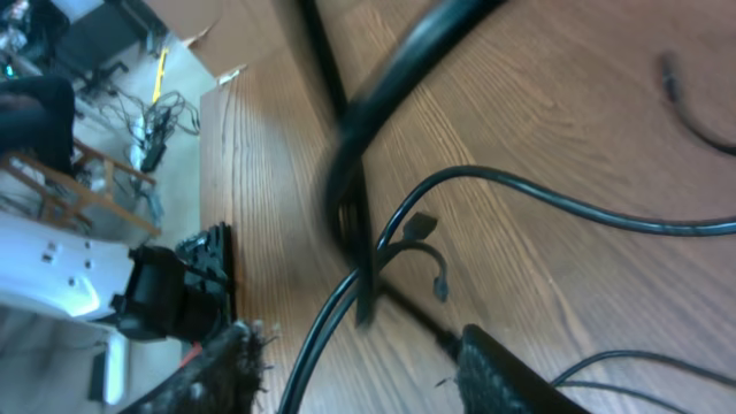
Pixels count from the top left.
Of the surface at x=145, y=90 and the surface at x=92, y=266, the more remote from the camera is the surface at x=145, y=90.
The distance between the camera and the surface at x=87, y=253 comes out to 32.7 cm.
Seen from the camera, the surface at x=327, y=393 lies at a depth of 39.8 cm.
